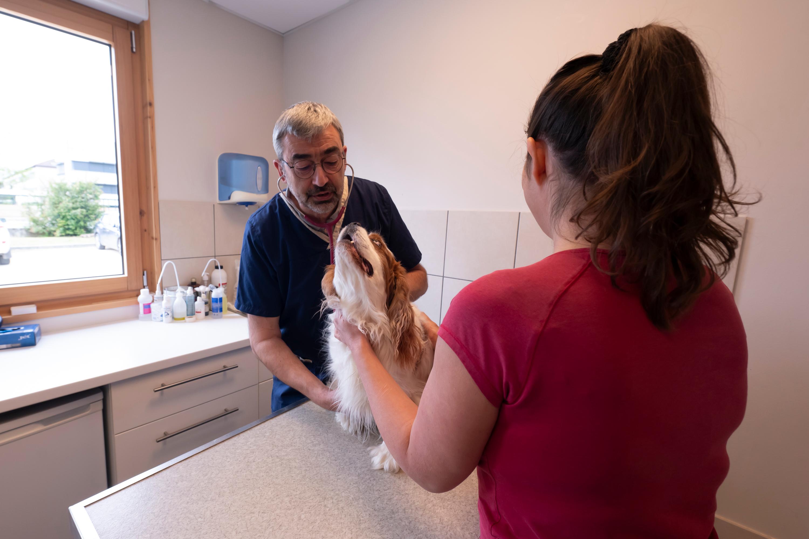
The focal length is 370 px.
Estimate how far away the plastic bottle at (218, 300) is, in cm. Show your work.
Edge pixels: (217, 287), (217, 318)
True size ~ 20.5 cm
Size in the image = 318 - 287 = 31 px
Distance from the camera = focal length * true size / size in the image = 370 * 20.5 / 31 = 244.7 cm
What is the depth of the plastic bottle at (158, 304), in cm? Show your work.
Edge pixels: (157, 286), (156, 321)
True size ~ 21.4 cm
Size in the image = sqrt((157 - 156)**2 + (321 - 286)**2) = 35 px
Distance from the camera = focal length * true size / size in the image = 370 * 21.4 / 35 = 226.2 cm
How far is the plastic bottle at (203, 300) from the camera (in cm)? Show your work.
Edge pixels: (200, 285), (201, 317)
True size ~ 21.0 cm
Size in the image = sqrt((201 - 200)**2 + (317 - 285)**2) = 32 px
Distance from the camera = focal length * true size / size in the image = 370 * 21.0 / 32 = 242.8 cm
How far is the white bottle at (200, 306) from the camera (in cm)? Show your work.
Edge pixels: (199, 296), (200, 320)
True size ~ 15.2 cm
Size in the image = sqrt((200 - 199)**2 + (320 - 296)**2) = 24 px
Distance from the camera = focal length * true size / size in the image = 370 * 15.2 / 24 = 234.3 cm
